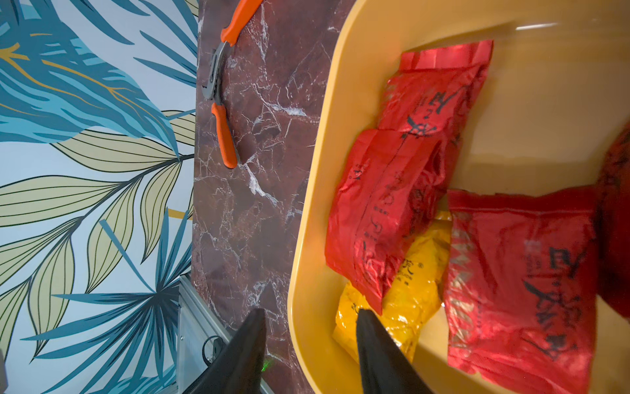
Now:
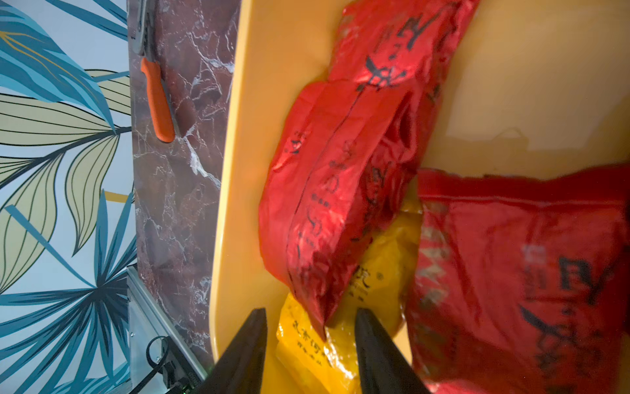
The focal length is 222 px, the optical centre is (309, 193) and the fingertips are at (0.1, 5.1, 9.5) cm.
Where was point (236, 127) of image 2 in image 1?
[319, 160]
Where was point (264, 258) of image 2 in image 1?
[329, 256]
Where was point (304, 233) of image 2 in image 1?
[369, 232]
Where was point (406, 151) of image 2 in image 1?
[437, 177]
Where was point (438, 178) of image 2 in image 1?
[463, 196]
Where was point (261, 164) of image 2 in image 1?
[330, 187]
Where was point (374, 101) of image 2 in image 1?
[415, 145]
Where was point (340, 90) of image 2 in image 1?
[389, 136]
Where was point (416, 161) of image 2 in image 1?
[445, 184]
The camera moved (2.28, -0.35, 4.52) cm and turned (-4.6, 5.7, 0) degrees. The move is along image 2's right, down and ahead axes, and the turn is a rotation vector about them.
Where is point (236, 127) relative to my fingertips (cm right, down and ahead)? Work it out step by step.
Match in image 1: (319, 160)
Lens distortion: small
Without the rotation = (319, 160) rotated by (4.6, -5.7, 0) degrees = (297, 141)
Parallax in x = 297 - 236 = 61 px
Pixels from centre = 297 - 309 = -12 px
Depth = (focal length · move right - pixels from centre · move ahead) / parallax = (222 · 2.28 - (-12) · 4.52) / 61 = (506.16 - (-54.24)) / 61 = 560.4 / 61 = 9.2 cm
Right of the camera = (x - centre x) · depth / focal length = (236 - 309) · 9.2 / 222 = -3.0 cm
Down from the camera = (y - centre y) · depth / focal length = (127 - 193) · 9.2 / 222 = -2.7 cm
Offset = (right, down, depth) - fingertips = (-3.0, -2.7, 9.2) - (0.1, 5.1, 9.5) = (-3.1, -7.8, -0.3) cm
Between the fingers? no
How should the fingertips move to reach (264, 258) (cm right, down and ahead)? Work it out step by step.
Match in image 1: (329, 256)
Lens distortion: small
Without the rotation = (329, 256) rotated by (4.6, -5.7, 0) degrees = (307, 237)
Parallax in x = 307 - 264 = 43 px
Pixels from centre = 307 - 309 = -2 px
Depth = (focal length · move right - pixels from centre · move ahead) / parallax = (222 · 2.28 - (-2) · 4.52) / 43 = (506.16 - (-9.04)) / 43 = 515.2 / 43 = 12.0 cm
Right of the camera ≈ -2.4 cm
Down from the camera ≈ 3.2 cm
Offset = (right, down, depth) - fingertips = (-2.4, 3.2, 12.0) - (0.1, 5.1, 9.5) = (-2.5, -1.9, 2.5) cm
Between the fingers? no
